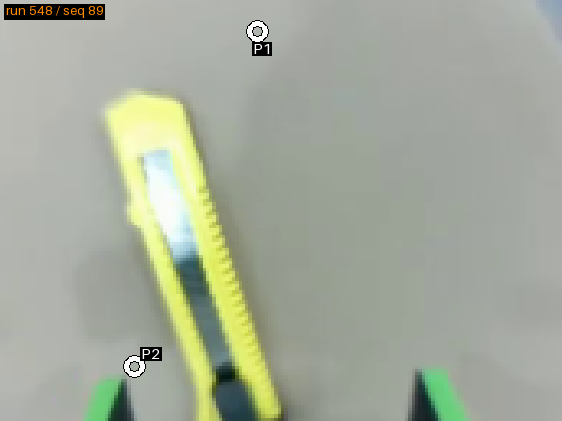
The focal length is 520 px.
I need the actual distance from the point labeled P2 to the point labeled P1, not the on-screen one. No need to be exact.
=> 12 cm
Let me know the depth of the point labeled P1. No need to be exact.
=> 15 cm
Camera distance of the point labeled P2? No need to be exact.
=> 18 cm
